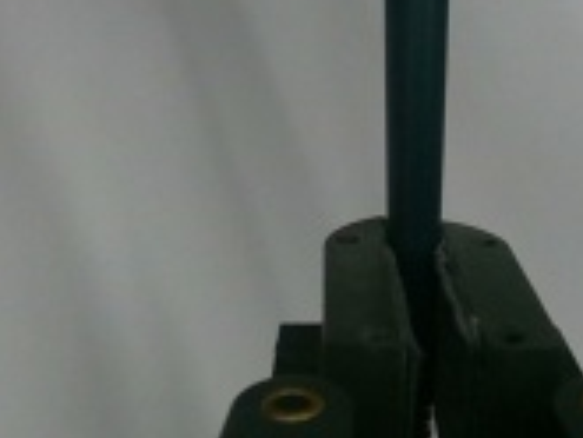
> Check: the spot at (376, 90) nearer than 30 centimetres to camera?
yep
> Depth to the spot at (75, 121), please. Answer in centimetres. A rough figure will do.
18
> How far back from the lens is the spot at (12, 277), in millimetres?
156
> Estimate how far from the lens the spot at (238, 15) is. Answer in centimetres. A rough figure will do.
20
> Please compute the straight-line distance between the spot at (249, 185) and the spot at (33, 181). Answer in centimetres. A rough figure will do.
5
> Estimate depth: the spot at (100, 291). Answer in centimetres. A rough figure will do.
16
